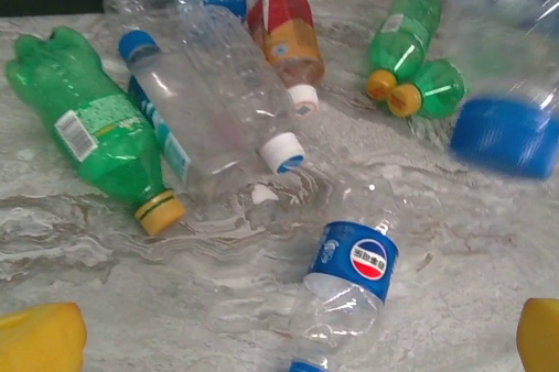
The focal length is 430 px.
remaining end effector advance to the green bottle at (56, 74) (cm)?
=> ~21 centimetres.
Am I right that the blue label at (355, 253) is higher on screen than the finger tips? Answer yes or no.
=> Yes.
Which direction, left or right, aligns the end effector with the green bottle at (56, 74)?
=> Left.
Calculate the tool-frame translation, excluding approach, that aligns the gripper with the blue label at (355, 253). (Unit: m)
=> Right by 0.04 metres, then down by 0.10 metres.
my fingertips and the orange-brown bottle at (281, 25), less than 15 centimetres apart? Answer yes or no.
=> No.
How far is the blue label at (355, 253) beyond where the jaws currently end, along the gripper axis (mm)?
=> ~161 millimetres.
